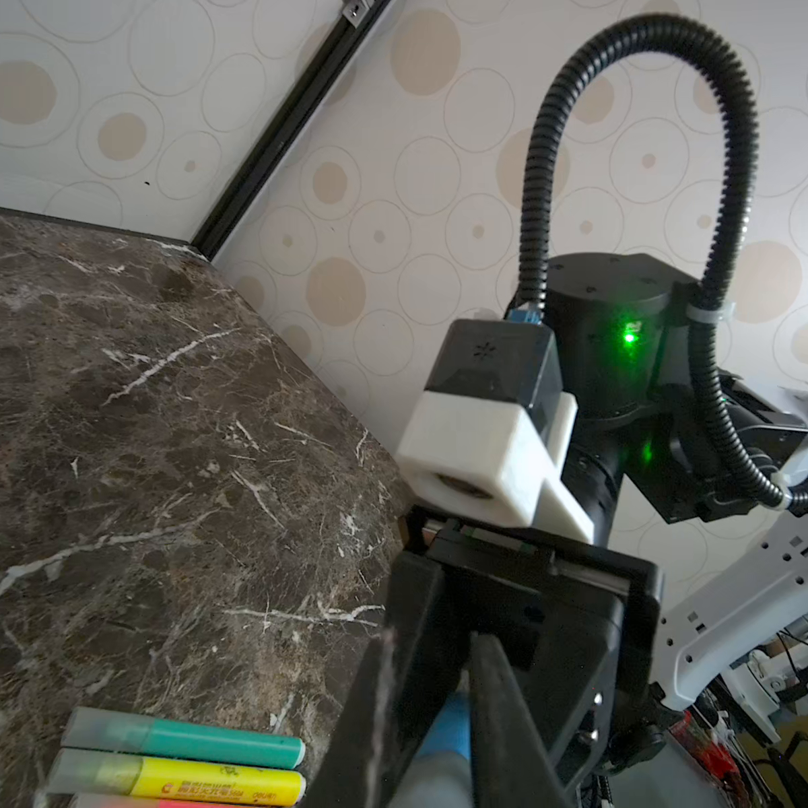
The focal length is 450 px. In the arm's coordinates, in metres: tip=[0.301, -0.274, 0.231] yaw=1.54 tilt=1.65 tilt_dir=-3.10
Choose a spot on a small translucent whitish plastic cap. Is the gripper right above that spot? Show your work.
Small translucent whitish plastic cap: pixel (105, 772)
Going straight down, the gripper lands: below the picture
Gap right in the picture ≈ -0.016 m
Gap up in the picture ≈ 0.071 m
Picture right, in the arm's axes = (cos(yaw), sin(yaw)) = (cos(1.54), sin(1.54)) = (0.031, 1.000)
Picture up, in the arm's axes = (-sin(yaw), cos(yaw)) = (-1.000, 0.031)
Move = gap right · picture right + gap up · picture up = -0.016 · (0.031, 1.000) + 0.071 · (-1.000, 0.031) = (-0.071, -0.014) m
Target = tip + move = (0.301, -0.274) + (-0.071, -0.014) = (0.230, -0.288) m
Length of the move = √((-0.071)² + (-0.014)²) = 0.072 m
Lined up (within 0.02 m)? 0.072 ≥ 0.02, so no
